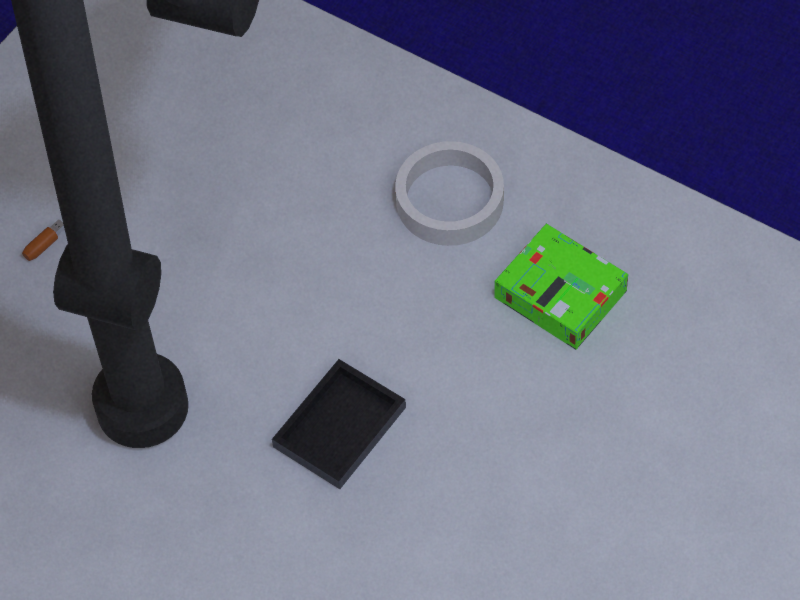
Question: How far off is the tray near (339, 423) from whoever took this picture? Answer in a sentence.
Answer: From the look of it, the tray near (339, 423) is 1.78 metres from the camera.

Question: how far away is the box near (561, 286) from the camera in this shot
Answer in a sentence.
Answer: The box near (561, 286) appears at a camera distance of 1.81 metres.

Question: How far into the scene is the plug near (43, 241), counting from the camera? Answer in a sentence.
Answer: From the viewpoint of this photo, the plug near (43, 241) is 1.87 metres away.

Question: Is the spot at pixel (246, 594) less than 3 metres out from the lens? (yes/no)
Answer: yes

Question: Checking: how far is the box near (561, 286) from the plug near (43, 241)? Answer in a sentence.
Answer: The straight-line distance between the box near (561, 286) and the plug near (43, 241) is 0.45 metres.

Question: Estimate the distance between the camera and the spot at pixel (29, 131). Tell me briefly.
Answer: The depth at the spot at pixel (29, 131) is 1.95 metres.

